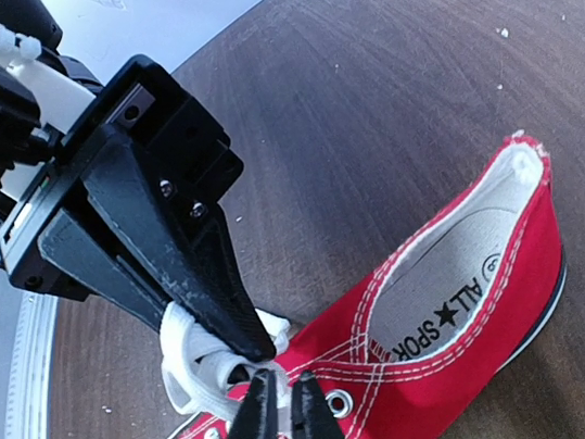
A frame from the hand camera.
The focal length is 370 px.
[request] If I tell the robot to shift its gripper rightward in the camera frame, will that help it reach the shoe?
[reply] Yes.
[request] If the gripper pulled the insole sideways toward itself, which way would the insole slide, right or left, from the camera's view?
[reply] Left.
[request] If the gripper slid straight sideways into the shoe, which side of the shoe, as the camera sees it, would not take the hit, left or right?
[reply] Right.
